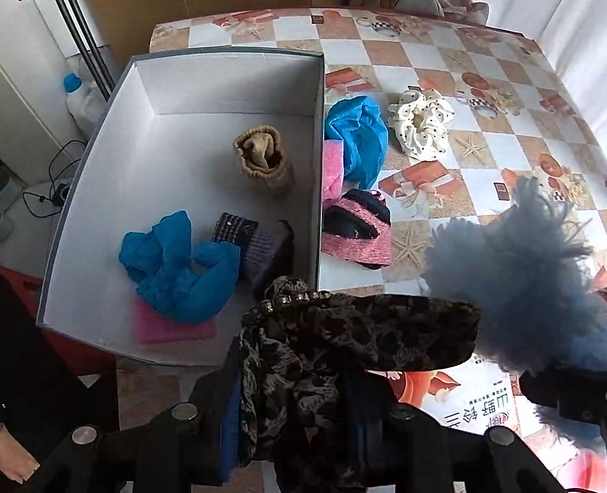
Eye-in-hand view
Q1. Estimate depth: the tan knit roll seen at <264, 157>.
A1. 28.9 centimeters

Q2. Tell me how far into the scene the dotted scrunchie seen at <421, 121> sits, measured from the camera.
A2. 37.5 centimeters

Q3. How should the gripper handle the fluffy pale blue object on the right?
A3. Hold it gently so that the soft fluff isn't crushed or pulled out.

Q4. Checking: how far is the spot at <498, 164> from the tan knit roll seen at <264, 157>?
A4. 30.8 centimeters

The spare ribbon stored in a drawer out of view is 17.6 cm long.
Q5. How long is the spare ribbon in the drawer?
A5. The spare ribbon is 17.6 cm long.

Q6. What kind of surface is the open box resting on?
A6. A table with a checked, patterned covering.

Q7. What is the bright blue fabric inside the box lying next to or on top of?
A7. It lies partly on top of a flat pink item and next to a dark rolled-up fabric item.

